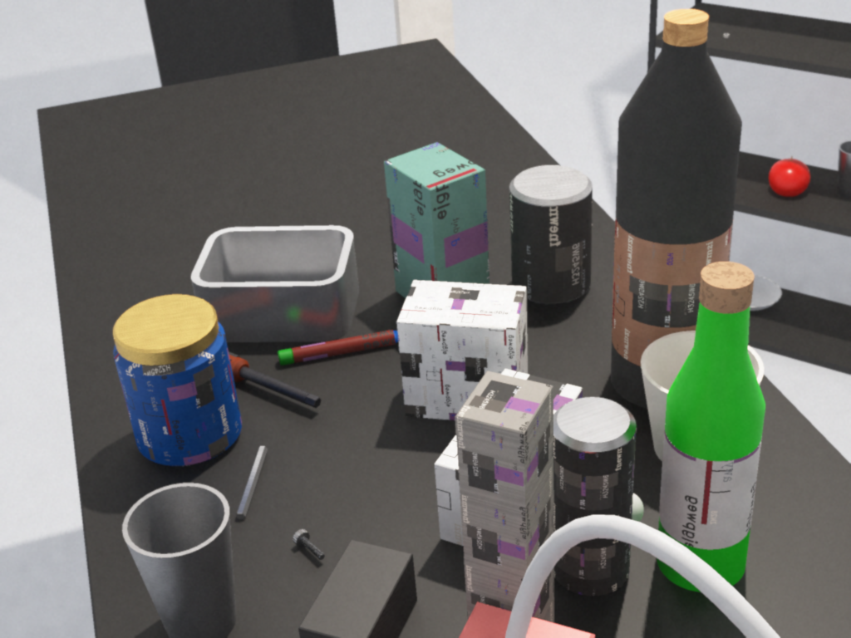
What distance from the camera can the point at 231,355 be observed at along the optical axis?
1012 millimetres

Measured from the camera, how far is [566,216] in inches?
40.49

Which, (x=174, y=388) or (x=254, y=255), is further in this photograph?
(x=254, y=255)

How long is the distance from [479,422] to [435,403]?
1.042 ft

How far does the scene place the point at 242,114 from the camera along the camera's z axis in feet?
4.89

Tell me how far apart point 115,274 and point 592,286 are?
0.47 m

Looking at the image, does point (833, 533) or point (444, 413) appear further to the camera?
point (444, 413)

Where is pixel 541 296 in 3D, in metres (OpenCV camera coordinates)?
(0.106, -0.020, 1.076)

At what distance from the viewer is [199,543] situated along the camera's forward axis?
78.5 cm

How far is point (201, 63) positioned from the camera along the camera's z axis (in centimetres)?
249.4

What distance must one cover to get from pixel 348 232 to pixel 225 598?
0.43 meters

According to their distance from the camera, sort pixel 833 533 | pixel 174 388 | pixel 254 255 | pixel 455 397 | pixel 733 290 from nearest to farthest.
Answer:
pixel 733 290 → pixel 833 533 → pixel 174 388 → pixel 455 397 → pixel 254 255

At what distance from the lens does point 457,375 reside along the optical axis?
3.035ft

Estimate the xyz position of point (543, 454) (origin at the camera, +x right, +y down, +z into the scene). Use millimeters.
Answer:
(66, 76, 660)

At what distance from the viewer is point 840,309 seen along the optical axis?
254.7 cm

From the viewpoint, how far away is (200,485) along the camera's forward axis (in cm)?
76.3

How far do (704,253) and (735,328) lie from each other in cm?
19.1
